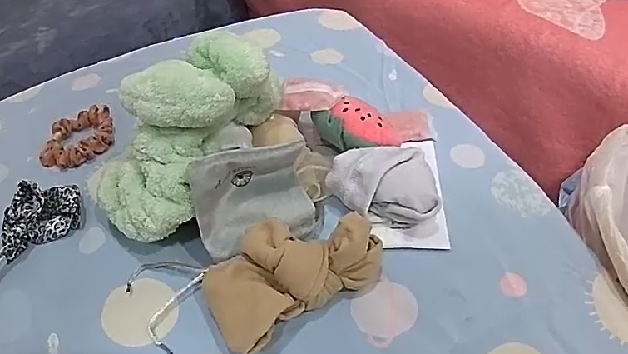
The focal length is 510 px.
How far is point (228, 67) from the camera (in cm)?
29.1
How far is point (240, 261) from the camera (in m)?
0.304
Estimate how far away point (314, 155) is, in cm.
36.1
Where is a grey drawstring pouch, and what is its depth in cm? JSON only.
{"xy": [249, 186], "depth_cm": 31.6}
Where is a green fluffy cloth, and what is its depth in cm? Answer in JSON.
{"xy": [184, 102], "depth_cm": 27.4}
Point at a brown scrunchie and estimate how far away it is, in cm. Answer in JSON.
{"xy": [59, 155], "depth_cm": 42.3}
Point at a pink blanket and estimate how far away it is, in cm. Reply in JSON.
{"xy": [563, 27], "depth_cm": 45.1}
